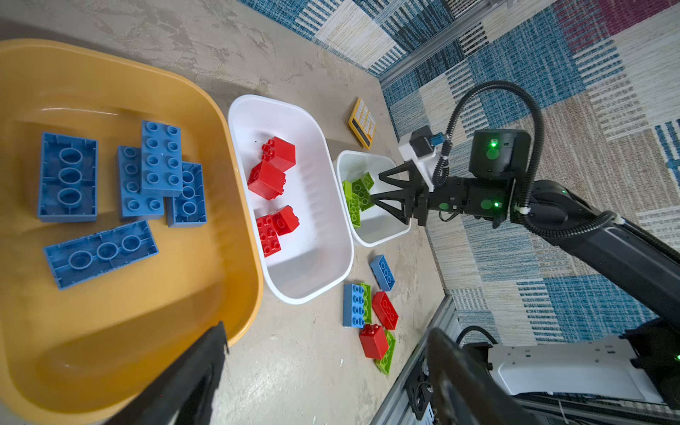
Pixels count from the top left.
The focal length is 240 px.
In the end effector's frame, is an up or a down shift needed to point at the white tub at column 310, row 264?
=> down
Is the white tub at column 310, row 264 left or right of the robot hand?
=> left
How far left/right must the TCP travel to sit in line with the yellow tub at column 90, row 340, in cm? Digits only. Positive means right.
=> -18.7
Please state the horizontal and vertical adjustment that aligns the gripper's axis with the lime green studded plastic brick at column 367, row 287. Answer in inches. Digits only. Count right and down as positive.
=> [3.2, 9.8]
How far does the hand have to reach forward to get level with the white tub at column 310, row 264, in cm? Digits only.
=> 23.4
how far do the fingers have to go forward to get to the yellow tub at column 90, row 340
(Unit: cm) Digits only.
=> 6.5
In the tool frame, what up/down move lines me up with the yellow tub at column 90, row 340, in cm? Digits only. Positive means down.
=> 8.8
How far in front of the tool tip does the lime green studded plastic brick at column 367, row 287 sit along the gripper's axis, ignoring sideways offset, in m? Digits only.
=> 0.282
